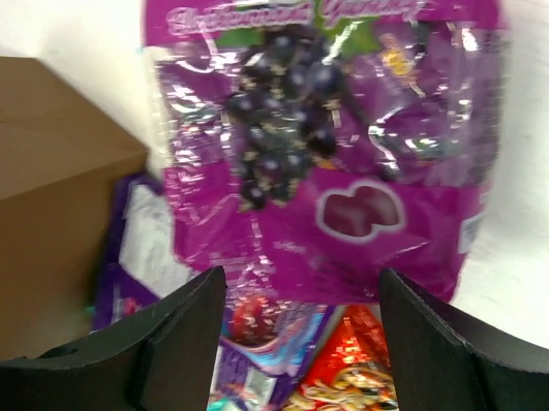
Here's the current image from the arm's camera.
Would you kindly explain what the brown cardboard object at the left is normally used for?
It looks like a cardboard box, which is normally used for storing or carrying things.

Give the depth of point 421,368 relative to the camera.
9.1 cm.

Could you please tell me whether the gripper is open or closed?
The gripper is open, with a clear gap between its two fingers.

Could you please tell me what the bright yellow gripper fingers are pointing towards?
The gripper fingers are actually black, not yellow, and they point towards the colourful packets.

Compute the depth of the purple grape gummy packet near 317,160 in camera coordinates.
15.2 cm.

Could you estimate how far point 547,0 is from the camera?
14.8 cm.

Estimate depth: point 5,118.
23.6 cm.

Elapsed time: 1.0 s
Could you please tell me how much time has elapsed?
1.0 s

